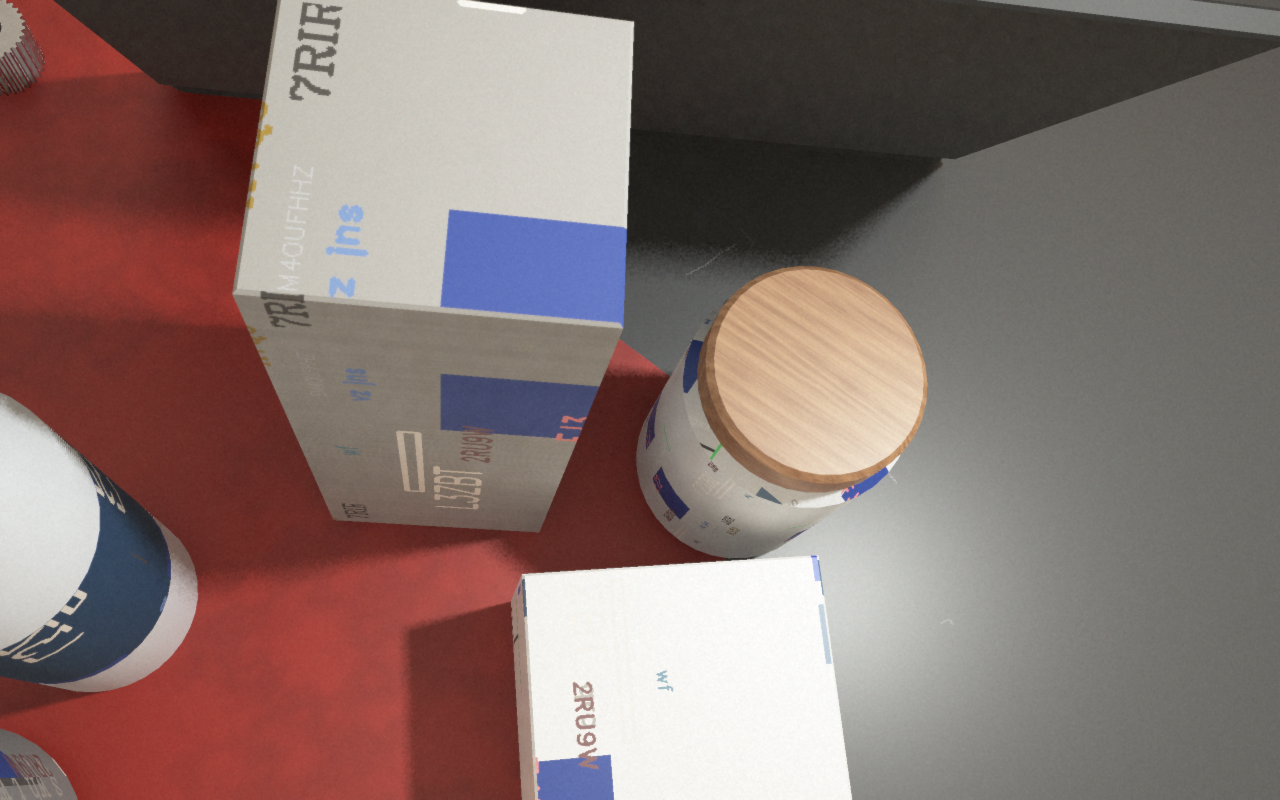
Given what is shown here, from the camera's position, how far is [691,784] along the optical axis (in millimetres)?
327

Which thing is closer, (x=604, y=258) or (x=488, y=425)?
(x=604, y=258)

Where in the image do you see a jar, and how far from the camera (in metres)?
(781,412), 0.312 metres

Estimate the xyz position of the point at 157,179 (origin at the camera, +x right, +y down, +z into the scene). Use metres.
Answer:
(-0.181, -0.083, 0.421)

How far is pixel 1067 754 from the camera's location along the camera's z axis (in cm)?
41.1

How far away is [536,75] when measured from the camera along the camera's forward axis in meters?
0.228

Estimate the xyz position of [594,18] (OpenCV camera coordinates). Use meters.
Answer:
(-0.010, -0.080, 0.234)

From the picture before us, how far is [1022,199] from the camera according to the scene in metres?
0.484

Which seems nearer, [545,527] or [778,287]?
[778,287]

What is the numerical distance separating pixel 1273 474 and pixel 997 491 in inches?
4.87

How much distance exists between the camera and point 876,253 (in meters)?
0.463

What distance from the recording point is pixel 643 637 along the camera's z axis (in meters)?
0.337

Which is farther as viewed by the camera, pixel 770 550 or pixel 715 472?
pixel 770 550

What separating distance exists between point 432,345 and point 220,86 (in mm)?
251

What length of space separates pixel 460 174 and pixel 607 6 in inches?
3.68

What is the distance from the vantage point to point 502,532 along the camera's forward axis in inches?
15.79

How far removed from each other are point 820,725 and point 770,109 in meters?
0.211

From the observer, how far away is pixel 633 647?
13.23 inches
